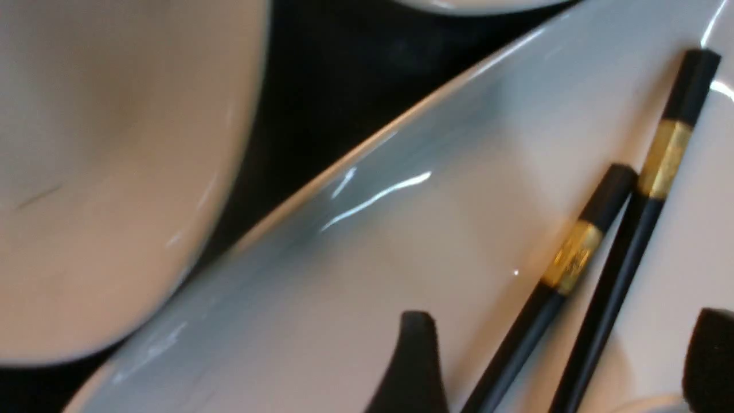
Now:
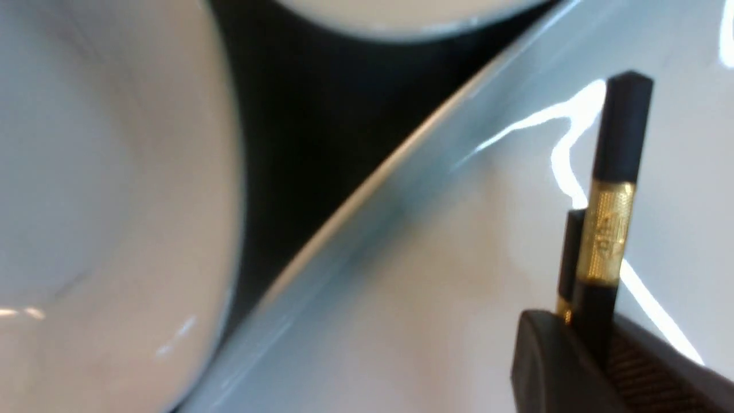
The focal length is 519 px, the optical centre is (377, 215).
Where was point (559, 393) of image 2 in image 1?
on the gripper
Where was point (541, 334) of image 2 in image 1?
on the gripper
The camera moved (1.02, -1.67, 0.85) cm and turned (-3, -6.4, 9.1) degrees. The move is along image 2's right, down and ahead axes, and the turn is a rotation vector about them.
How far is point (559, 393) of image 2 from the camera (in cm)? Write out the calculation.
Match in image 1: it moves with the camera, so can't triangulate
Estimated depth ≈ 8.3 cm
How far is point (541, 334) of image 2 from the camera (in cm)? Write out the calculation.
Match in image 1: it moves with the camera, so can't triangulate
Estimated depth ≈ 10.0 cm
